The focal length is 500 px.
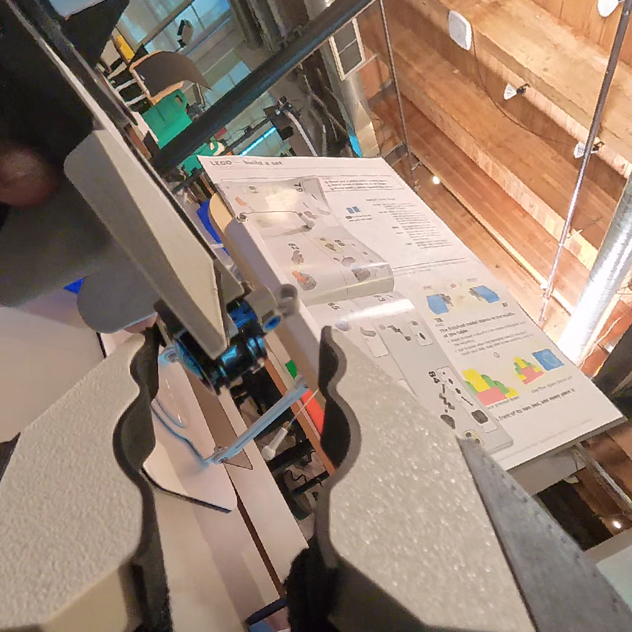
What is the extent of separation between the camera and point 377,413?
0.328 ft

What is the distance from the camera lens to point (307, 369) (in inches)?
16.81

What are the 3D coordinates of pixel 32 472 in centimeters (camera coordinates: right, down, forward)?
(-4.8, 2.7, 7.5)

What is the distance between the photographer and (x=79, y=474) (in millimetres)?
76

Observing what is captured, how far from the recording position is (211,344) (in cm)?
13.0

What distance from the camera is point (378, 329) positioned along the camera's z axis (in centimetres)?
48.1

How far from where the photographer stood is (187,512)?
404 millimetres

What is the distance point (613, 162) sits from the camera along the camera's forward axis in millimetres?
4552

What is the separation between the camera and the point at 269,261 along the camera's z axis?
46.6cm

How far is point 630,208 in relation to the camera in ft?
10.763

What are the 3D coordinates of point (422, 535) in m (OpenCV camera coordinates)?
(0.015, 0.033, 0.074)
